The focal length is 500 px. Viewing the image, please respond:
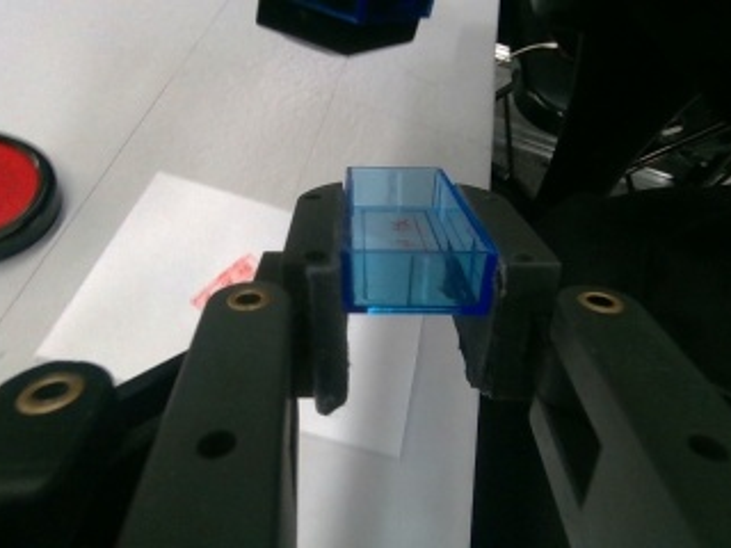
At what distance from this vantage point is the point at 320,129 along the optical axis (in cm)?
29.2

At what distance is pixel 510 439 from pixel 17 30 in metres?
0.34

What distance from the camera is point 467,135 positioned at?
32.2 centimetres

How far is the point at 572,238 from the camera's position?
0.30 m

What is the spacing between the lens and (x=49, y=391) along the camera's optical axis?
0.205ft

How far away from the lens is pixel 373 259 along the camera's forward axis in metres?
0.09

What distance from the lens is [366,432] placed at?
0.663ft

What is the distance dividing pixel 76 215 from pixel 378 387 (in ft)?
0.52

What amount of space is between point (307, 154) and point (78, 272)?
0.432 feet

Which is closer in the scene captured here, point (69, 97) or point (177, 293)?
point (177, 293)

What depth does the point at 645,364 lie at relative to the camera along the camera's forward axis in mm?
67

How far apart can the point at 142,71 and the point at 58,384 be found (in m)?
0.27

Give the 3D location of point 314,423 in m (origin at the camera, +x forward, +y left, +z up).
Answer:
(0.199, 0.021, -0.060)

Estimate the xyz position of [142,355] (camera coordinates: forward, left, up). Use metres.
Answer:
(0.197, 0.089, -0.033)

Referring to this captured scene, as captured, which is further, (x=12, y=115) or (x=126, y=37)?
(x=126, y=37)

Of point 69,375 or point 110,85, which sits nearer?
point 69,375

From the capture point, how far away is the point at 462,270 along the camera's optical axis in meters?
0.09
